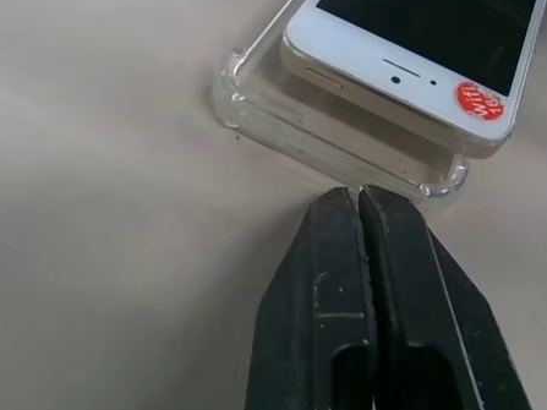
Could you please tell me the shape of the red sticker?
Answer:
The red sticker is round.
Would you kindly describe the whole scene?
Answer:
A white smartphone with a dark screen rests partly over a clear plastic case on a plain, pale surface. The tips of two black gripper jaws reach in from the bottom and are close together near the case.
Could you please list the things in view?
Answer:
A white smartphone, a clear plastic phone case and a pair of black gripper jaws are in view.
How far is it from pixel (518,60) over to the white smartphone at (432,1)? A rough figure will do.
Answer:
about 27 millimeters
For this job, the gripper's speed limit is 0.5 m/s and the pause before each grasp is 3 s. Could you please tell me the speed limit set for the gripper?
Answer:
0.5 m/s
